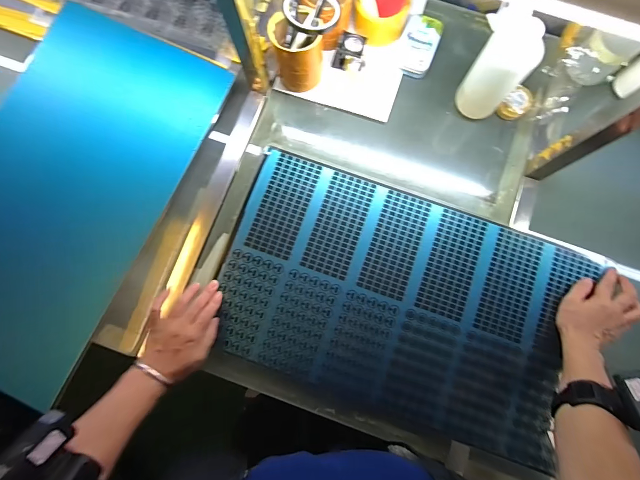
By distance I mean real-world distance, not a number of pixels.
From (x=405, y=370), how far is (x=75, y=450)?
421 millimetres

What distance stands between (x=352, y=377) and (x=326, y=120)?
444mm

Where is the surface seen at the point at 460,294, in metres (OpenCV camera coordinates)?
(0.230, 0.089, 0.522)

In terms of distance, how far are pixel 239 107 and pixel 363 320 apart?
0.429 metres

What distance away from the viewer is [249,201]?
557 millimetres

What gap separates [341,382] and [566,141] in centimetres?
49.7

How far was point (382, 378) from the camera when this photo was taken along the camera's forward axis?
0.507 m

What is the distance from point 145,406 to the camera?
16.43 inches

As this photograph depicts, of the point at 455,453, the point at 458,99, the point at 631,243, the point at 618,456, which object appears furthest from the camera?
the point at 631,243

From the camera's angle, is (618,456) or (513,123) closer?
(618,456)

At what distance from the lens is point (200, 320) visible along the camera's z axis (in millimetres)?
493

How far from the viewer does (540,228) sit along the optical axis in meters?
0.839

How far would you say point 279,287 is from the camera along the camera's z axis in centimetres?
53.2

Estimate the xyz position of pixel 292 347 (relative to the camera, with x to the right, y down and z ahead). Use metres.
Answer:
(-0.043, 0.171, 0.517)

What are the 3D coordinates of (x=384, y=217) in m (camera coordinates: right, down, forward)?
(0.109, -0.039, 0.546)

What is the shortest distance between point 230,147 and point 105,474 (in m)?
0.474

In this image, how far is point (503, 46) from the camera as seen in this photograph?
451mm

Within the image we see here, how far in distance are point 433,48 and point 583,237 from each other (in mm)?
559

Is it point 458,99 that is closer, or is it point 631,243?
point 458,99

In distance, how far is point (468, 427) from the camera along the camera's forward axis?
1.637 ft

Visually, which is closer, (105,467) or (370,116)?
(105,467)

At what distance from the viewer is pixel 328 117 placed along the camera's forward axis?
0.592 metres

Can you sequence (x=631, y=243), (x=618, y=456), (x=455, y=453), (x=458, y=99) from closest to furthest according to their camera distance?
(x=618, y=456) < (x=455, y=453) < (x=458, y=99) < (x=631, y=243)
